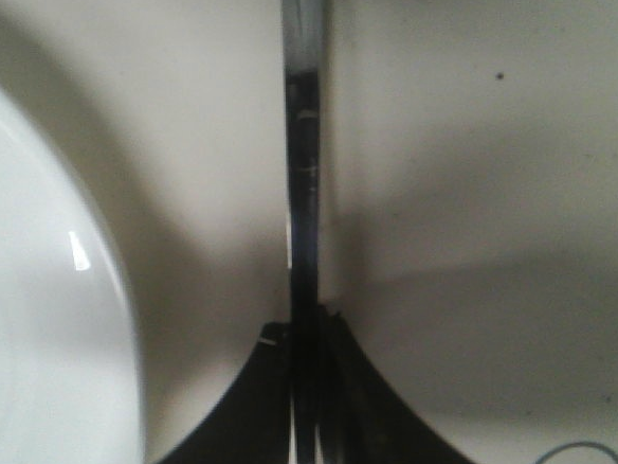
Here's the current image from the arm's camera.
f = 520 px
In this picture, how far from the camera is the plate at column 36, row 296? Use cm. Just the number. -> 12.3
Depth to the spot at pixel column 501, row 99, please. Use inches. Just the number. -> 4.4
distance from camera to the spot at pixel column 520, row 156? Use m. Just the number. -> 0.115
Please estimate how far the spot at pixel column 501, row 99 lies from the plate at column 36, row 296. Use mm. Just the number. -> 115
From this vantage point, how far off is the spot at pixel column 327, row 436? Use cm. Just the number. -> 10.5
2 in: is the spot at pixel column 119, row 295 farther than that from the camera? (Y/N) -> Y
